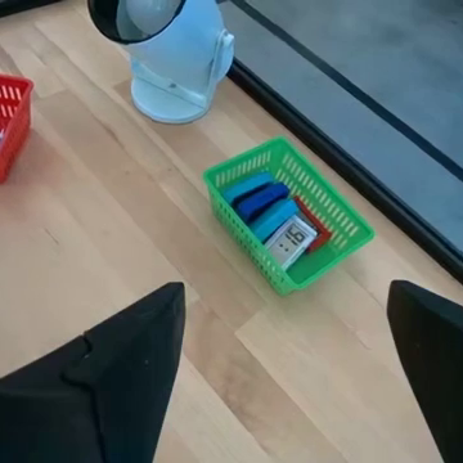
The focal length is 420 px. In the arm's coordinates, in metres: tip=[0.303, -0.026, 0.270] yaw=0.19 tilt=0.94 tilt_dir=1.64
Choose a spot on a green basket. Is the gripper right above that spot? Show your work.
Green basket: pixel (273, 158)
Going straight down, the gripper lands at: (210, 432)
Offset right in the picture ≈ 0.053 m
Offset up in the picture ≈ 0.279 m
Picture right, in the arm's axes = (cos(yaw), sin(yaw)) = (cos(0.19), sin(0.19)) = (0.982, 0.189)
Picture up, in the arm's axes = (-sin(yaw), cos(yaw)) = (-0.189, 0.982)
Move = offset right · picture right + offset up · picture up = 0.053 · (0.982, 0.189) + 0.279 · (-0.189, 0.982) = (-0.001, 0.284) m
New position = tip + move = (0.303, -0.026) + (-0.001, 0.284) = (0.302, 0.258) m
Distance to move = √((-0.001)² + 0.284²) = 0.284 m
Lined up (within 0.02 m)? 0.284 ≥ 0.02, so no
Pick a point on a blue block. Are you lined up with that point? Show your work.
Blue block: pixel (284, 210)
Going straight down, the gripper lands at: (210, 432)
Offset right in the picture ≈ 0.064 m
Offset up in the picture ≈ 0.209 m
Picture right, in the arm's axes = (cos(yaw), sin(yaw)) = (cos(0.19), sin(0.19)) = (0.982, 0.189)
Picture up, in the arm's axes = (-sin(yaw), cos(yaw)) = (-0.189, 0.982)
Move = offset right · picture right + offset up · picture up = 0.064 · (0.982, 0.189) + 0.209 · (-0.189, 0.982) = (0.023, 0.217) m
New position = tip + move = (0.303, -0.026) + (0.023, 0.217) = (0.326, 0.191) m
Distance to move = √(0.023² + 0.217²) = 0.218 m
Lined up (within 0.02 m)? 0.218 ≥ 0.02, so no
